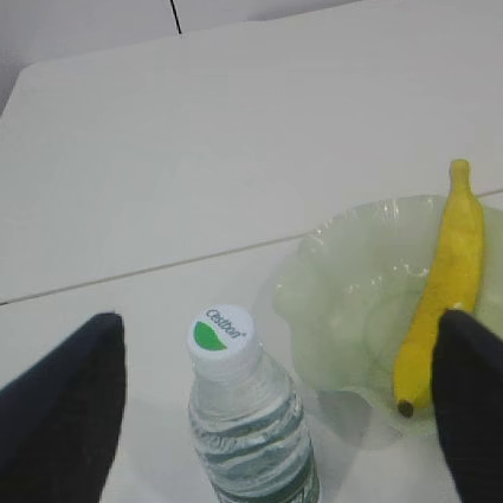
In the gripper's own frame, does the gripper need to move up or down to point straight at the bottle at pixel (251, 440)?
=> down
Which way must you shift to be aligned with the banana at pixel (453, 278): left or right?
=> right
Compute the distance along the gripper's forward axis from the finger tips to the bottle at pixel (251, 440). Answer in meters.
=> 0.115
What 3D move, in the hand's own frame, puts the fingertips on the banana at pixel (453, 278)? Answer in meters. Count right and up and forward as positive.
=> (0.138, -0.143, 0.293)
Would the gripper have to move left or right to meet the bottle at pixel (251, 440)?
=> left
